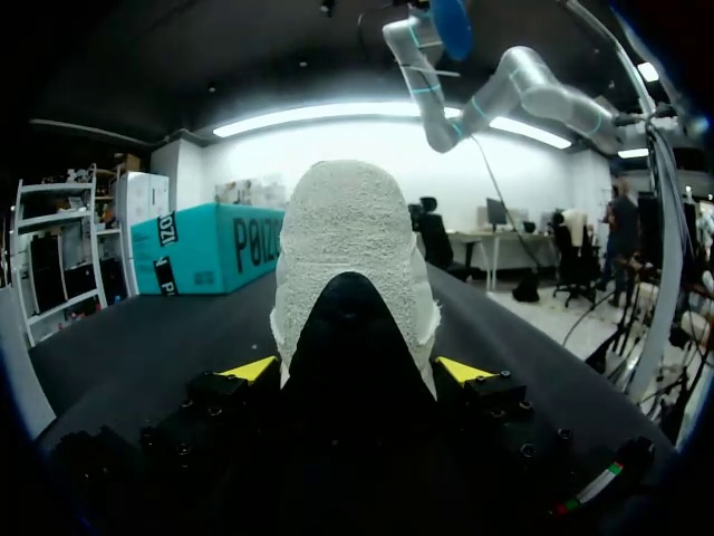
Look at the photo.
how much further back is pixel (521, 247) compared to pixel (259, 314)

Something like 291.8 centimeters.

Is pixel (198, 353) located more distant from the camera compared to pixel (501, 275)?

no

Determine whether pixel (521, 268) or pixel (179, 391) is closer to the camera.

Pixel (179, 391) is closest.

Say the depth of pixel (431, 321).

I'd say 8.8 centimeters.

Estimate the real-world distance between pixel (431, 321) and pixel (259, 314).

About 23.6 centimeters, straight-line.

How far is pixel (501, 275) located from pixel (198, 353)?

Just about 393.4 centimeters.

